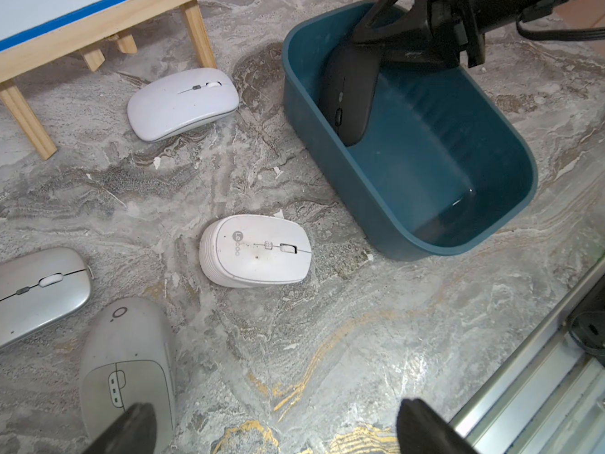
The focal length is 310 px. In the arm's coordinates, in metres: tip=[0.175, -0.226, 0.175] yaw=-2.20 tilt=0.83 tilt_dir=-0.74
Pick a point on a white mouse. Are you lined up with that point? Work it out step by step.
White mouse: at (255, 250)
Spot straight below the gripper: (252, 378)
Gap right in the image ≈ -0.001 m
Gap up in the image ≈ 0.092 m
Image right, in the arm's axes = (cos(yaw), sin(yaw)) = (cos(-2.20), sin(-2.20)) = (-0.589, -0.808)
Image up, in the arm's axes = (-sin(yaw), cos(yaw)) = (0.808, -0.589)
Move = gap right · image right + gap up · image up = -0.001 · (-0.589, -0.808) + 0.092 · (0.808, -0.589) = (0.075, -0.053) m
New position = tip + move = (0.175, -0.226) + (0.075, -0.053) = (0.250, -0.279) m
Length of the move = √(0.075² + (-0.053)²) = 0.092 m
Lined up (within 0.02 m)? 0.092 ≥ 0.02, so no
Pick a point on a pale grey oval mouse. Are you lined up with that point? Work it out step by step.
Pale grey oval mouse: at (17, 297)
Spot straight below the gripper: (252, 378)
Gap right in the image ≈ -0.176 m
Gap up in the image ≈ 0.054 m
Image right, in the arm's axes = (cos(yaw), sin(yaw)) = (cos(-2.20), sin(-2.20)) = (-0.589, -0.808)
Image up, in the arm's axes = (-sin(yaw), cos(yaw)) = (0.808, -0.589)
Move = gap right · image right + gap up · image up = -0.176 · (-0.589, -0.808) + 0.054 · (0.808, -0.589) = (0.147, 0.110) m
New position = tip + move = (0.175, -0.226) + (0.147, 0.110) = (0.322, -0.116) m
Length of the move = √(0.147² + 0.110²) = 0.184 m
Lined up (within 0.02 m)? 0.184 ≥ 0.02, so no
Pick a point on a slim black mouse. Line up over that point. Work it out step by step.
Slim black mouse: at (352, 66)
Spot straight below the gripper: (252, 378)
Gap right in the image ≈ 0.088 m
Gap up in the image ≈ 0.263 m
Image right, in the arm's axes = (cos(yaw), sin(yaw)) = (cos(-2.20), sin(-2.20)) = (-0.589, -0.808)
Image up, in the arm's axes = (-sin(yaw), cos(yaw)) = (0.808, -0.589)
Move = gap right · image right + gap up · image up = 0.088 · (-0.589, -0.808) + 0.263 · (0.808, -0.589) = (0.161, -0.226) m
New position = tip + move = (0.175, -0.226) + (0.161, -0.226) = (0.336, -0.452) m
Length of the move = √(0.161² + (-0.226)²) = 0.277 m
Lined up already (within 0.02 m)? 0.277 ≥ 0.02, so no
